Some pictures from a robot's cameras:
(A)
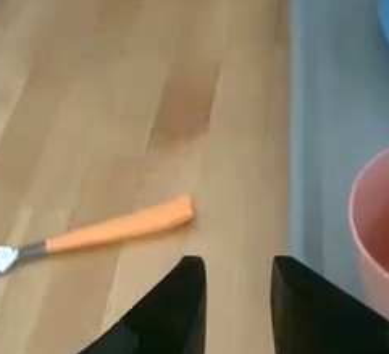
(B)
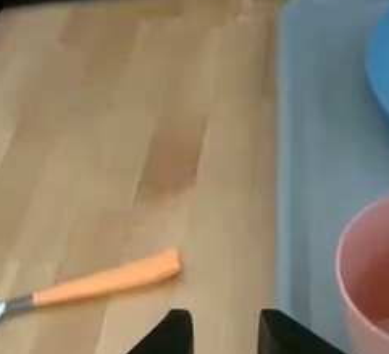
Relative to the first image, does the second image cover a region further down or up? up
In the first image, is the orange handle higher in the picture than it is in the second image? yes
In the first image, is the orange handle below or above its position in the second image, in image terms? above
